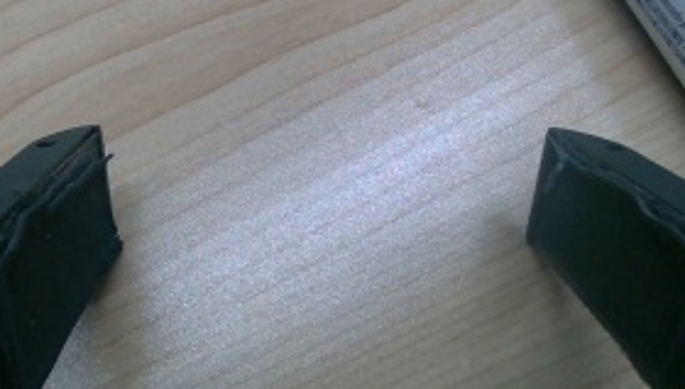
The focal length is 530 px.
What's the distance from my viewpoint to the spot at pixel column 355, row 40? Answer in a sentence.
Looking through the camera, the spot at pixel column 355, row 40 is about 12.3 cm away.
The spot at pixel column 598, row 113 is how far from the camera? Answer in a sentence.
The spot at pixel column 598, row 113 has a depth from the camera of 12.2 cm.
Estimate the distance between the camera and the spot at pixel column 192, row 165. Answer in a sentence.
Relative to the camera, the spot at pixel column 192, row 165 sits at a depth of 10.7 cm.
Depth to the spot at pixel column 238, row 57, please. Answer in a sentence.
The spot at pixel column 238, row 57 appears at a camera distance of 11.7 cm.
